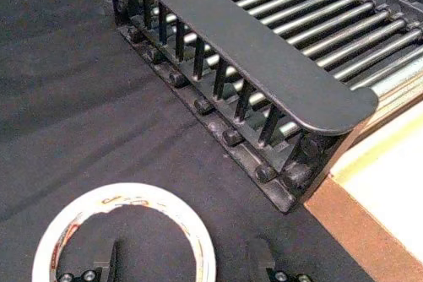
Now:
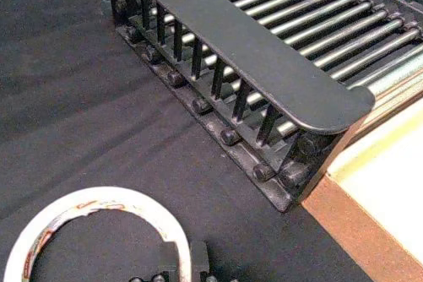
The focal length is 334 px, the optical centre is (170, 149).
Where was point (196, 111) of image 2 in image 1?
[198, 112]
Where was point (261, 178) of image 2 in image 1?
[263, 179]
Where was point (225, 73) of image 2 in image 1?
[228, 73]
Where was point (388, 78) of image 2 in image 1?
[392, 79]
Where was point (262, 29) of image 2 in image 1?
[265, 29]
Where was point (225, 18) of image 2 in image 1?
[228, 19]
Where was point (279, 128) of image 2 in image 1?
[282, 129]
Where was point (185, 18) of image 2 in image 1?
[188, 18]
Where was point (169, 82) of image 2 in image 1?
[170, 82]
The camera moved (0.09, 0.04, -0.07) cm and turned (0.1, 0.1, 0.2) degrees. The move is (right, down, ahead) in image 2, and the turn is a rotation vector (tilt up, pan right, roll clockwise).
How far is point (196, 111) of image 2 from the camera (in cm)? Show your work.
In image 1: (198, 112)
Lens distortion: small
Without the rotation = (198, 112) rotated by (-0.1, -0.1, -0.2) degrees = (197, 112)
Shift in x = 197 - 196 = 1 px, too small to triangulate
Estimated depth ≈ 23.5 cm
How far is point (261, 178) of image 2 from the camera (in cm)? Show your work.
In image 1: (263, 179)
Lens distortion: small
Without the rotation = (263, 179) rotated by (-0.1, -0.1, -0.2) degrees = (262, 179)
Shift in x = 262 - 261 = 1 px, too small to triangulate
Estimated depth ≈ 19.9 cm
